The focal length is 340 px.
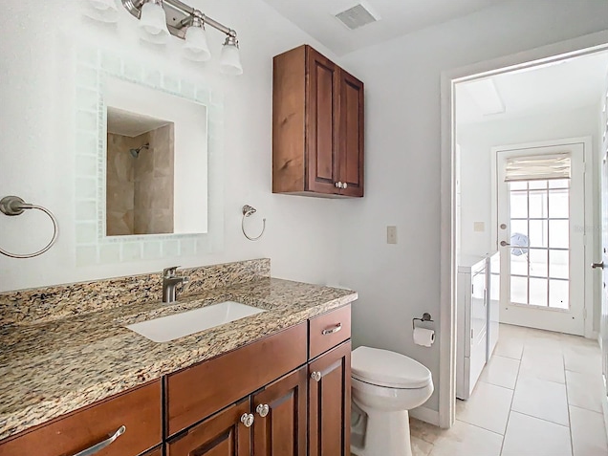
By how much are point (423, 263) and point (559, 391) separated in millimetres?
1469

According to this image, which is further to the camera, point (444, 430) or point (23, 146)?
point (444, 430)

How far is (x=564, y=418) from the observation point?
207cm

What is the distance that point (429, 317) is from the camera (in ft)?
6.76

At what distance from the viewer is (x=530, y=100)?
3.36 meters

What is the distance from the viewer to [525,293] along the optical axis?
388cm

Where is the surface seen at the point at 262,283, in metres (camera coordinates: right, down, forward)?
(-0.21, 0.28, 1.67)

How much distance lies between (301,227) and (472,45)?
4.75ft

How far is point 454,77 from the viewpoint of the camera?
197 centimetres

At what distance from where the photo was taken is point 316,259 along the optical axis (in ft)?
7.46

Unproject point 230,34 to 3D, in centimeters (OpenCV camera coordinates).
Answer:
(-32, -85, 148)

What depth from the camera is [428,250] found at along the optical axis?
2.08 meters

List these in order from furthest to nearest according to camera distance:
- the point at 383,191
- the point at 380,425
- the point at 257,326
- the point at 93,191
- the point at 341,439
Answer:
the point at 383,191 → the point at 380,425 → the point at 341,439 → the point at 93,191 → the point at 257,326

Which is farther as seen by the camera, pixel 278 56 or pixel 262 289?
pixel 278 56

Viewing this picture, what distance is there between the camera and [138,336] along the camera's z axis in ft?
3.00

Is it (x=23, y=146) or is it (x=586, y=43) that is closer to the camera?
(x=23, y=146)

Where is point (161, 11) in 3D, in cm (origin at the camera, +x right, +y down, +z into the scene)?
(-52, -78, 122)

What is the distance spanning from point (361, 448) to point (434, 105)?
199 centimetres

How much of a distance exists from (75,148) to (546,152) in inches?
172

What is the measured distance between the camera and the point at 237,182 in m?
1.73

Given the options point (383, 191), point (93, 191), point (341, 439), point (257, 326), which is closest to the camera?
point (257, 326)

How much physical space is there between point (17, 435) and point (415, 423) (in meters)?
2.08

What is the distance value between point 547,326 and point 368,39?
11.8ft
